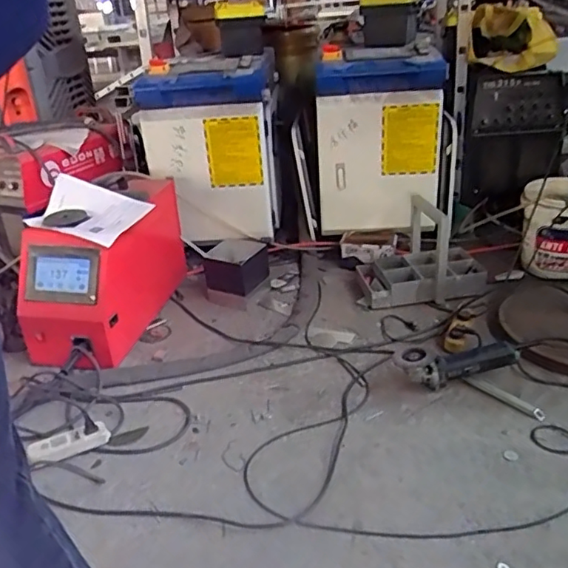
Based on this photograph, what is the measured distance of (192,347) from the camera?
1.608 meters

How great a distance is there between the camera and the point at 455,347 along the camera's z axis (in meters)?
1.507

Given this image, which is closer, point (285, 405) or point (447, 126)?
point (285, 405)

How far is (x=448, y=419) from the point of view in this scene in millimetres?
1263

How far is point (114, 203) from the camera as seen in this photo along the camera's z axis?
153.7 centimetres

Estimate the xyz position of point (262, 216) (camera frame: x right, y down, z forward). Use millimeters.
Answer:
(-73, -235, 1918)

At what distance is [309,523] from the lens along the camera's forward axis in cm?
103.3

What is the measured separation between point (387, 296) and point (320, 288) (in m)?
0.243

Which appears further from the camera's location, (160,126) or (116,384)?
(160,126)

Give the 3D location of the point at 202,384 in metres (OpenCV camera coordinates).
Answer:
(-0.211, 0.261, 1.426)

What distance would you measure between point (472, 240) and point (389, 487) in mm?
1311

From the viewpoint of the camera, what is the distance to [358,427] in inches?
49.49

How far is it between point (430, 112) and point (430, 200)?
0.286 meters

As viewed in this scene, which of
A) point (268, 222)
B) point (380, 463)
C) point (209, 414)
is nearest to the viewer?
point (380, 463)

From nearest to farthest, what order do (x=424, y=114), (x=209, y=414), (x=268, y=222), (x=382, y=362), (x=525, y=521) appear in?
1. (x=525, y=521)
2. (x=209, y=414)
3. (x=382, y=362)
4. (x=424, y=114)
5. (x=268, y=222)

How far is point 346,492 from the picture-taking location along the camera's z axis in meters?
1.097

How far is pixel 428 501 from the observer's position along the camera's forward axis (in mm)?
1052

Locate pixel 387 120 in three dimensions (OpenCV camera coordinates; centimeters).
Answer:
(32.3, -51.1, 173.1)

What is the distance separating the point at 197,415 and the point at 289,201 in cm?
102.5

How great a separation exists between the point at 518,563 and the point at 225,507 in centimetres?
52.8

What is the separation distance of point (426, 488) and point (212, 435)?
0.481 metres

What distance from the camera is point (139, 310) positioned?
67.83 inches

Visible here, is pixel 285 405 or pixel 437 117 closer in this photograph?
pixel 285 405
